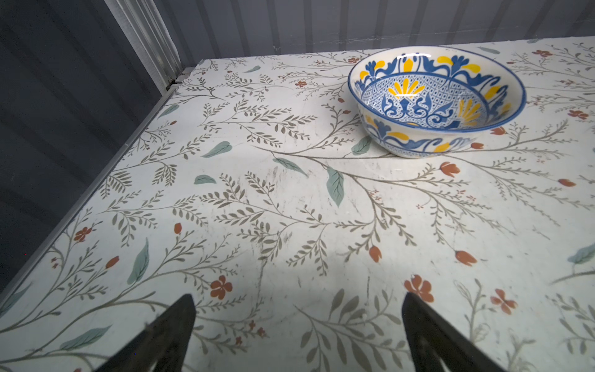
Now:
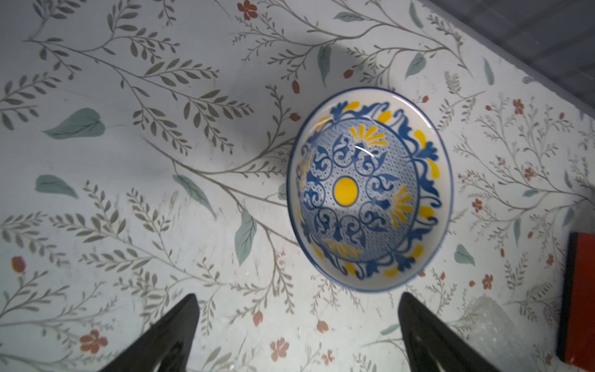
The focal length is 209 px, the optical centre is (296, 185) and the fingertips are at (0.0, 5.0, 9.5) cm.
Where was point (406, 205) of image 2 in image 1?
[472, 108]
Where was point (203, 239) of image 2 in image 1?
[301, 192]
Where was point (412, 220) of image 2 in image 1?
[485, 106]
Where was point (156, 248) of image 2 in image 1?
[266, 204]
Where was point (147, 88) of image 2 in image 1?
[253, 125]
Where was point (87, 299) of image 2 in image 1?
[218, 249]
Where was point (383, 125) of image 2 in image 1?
[411, 72]
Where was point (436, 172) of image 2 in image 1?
[476, 67]
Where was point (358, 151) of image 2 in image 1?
[405, 106]
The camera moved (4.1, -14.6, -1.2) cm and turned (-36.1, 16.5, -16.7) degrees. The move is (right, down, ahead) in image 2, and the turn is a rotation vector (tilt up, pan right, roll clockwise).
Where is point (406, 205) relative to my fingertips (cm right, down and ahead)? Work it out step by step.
Match in image 1: (472, 108)
Lens distortion: small
Without the rotation = (472, 108) rotated by (36.1, -16.5, 16.7) degrees = (472, 6)
Parallax in y = 6 - 205 = -199 px
Pixels from centre = 6 - 185 = -179 px
Depth = (focal length · move down - pixels from centre · move ahead) / parallax = (209 · (-14.6) - (-179) · (-1.2)) / (-199) = (-3051.4 - 214.8) / (-199) = -3266.2 / (-199) = 16.4 cm
Right of the camera = (x - centre x) · depth / focal length = (406 - 296) · 16.4 / 209 = 8.6 cm
Down from the camera = (y - centre y) · depth / focal length = (205 - 185) · 16.4 / 209 = 1.6 cm
From the fingertips = (right, down, depth) - fingertips = (8.6, 1.6, 16.4) - (0.0, 5.0, 9.5) = (8.6, -3.4, 6.9) cm
Would the fingertips close on that exact spot? no
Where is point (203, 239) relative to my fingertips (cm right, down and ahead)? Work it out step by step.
Match in image 1: (301, 192)
Lens distortion: small
Without the rotation = (301, 192) rotated by (36.1, -16.5, 16.7) degrees = (253, 32)
Parallax in y = 32 - 239 = -207 px
Pixels from centre = 32 - 185 = -153 px
Depth = (focal length · move down - pixels from centre · move ahead) / parallax = (209 · (-14.6) - (-153) · (-1.2)) / (-207) = (-3051.4 - 183.6) / (-207) = -3235 / (-207) = 15.6 cm
Right of the camera ≈ -7.0 cm
Down from the camera ≈ 3.8 cm
From the fingertips = (right, down, depth) - fingertips = (-7.0, 3.8, 15.6) - (0.0, 5.0, 9.5) = (-7.0, -1.2, 6.1) cm
Would the fingertips close on that exact spot? no
